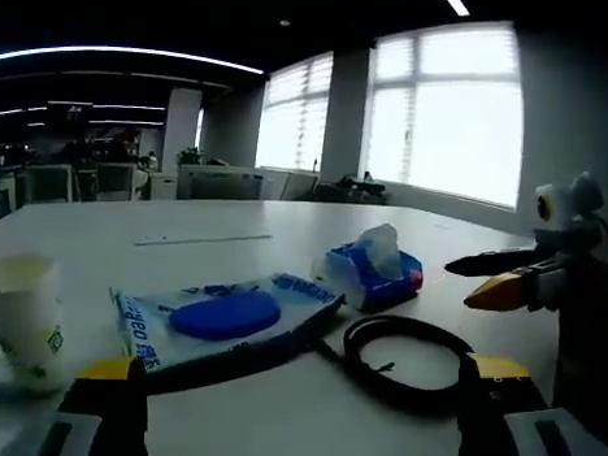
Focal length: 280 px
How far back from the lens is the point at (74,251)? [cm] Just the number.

35.5

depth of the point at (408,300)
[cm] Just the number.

35.4

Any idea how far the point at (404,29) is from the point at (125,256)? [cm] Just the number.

345.7

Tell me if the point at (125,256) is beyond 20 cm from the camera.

Yes

